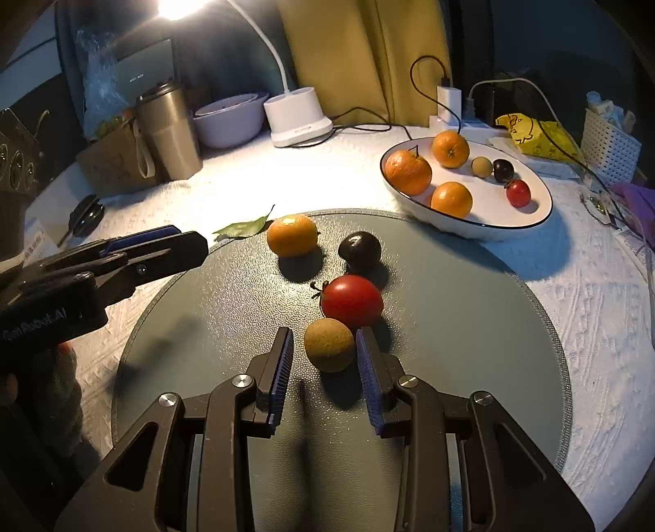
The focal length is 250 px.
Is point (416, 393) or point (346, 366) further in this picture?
point (346, 366)

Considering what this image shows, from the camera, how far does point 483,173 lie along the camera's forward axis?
21.9 cm

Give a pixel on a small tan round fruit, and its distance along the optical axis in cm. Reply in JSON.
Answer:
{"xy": [330, 345], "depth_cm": 11.3}

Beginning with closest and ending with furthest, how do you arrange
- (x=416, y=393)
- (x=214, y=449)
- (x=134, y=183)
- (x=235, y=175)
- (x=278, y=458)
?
(x=214, y=449)
(x=416, y=393)
(x=278, y=458)
(x=235, y=175)
(x=134, y=183)

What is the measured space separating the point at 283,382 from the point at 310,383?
44 mm

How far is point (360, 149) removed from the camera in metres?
0.32

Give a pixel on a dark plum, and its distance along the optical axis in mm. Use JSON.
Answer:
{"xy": [359, 251], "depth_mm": 158}

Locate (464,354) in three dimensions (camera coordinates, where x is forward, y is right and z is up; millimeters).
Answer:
(119, 78, -49)

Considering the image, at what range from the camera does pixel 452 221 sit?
15.9cm

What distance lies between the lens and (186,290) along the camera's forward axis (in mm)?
184

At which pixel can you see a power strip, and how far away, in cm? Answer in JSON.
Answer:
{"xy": [440, 123], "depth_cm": 31.6}

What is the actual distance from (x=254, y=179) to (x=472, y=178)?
0.26m

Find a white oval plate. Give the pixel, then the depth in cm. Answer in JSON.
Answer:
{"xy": [536, 213], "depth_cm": 16.8}

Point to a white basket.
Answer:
(610,143)

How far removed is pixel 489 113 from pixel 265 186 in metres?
0.36

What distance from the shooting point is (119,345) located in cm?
15.5

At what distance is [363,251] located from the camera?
0.517 ft

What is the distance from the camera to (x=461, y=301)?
0.14 meters

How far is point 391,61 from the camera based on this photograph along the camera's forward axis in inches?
11.43

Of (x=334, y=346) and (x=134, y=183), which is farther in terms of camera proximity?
(x=134, y=183)

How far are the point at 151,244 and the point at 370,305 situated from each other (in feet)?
0.37

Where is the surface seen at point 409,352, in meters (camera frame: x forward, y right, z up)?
(0.128, 0.047, -0.047)

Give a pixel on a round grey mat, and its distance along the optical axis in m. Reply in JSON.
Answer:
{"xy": [471, 336], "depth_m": 0.126}
